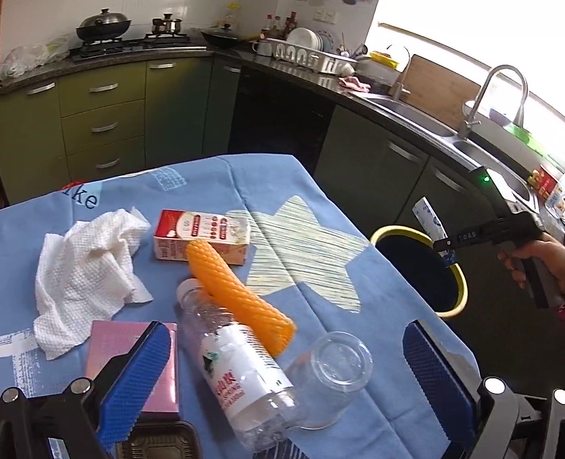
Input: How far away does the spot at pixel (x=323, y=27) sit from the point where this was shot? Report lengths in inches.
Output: 55.1 inches.
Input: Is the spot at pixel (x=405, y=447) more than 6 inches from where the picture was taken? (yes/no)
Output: Yes.
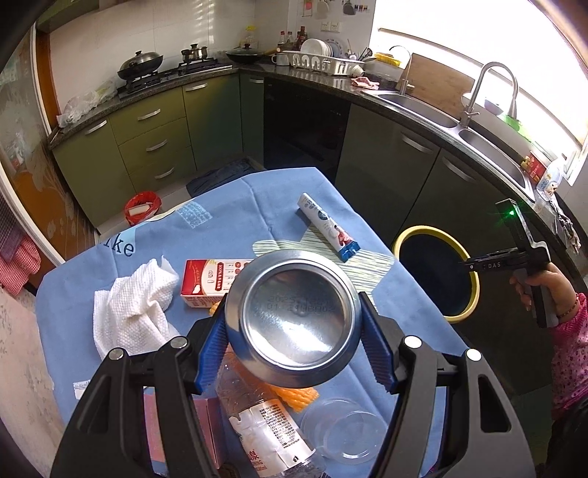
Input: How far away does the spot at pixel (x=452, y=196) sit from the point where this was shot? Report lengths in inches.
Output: 25.1 inches.
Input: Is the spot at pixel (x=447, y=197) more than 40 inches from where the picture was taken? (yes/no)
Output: No.
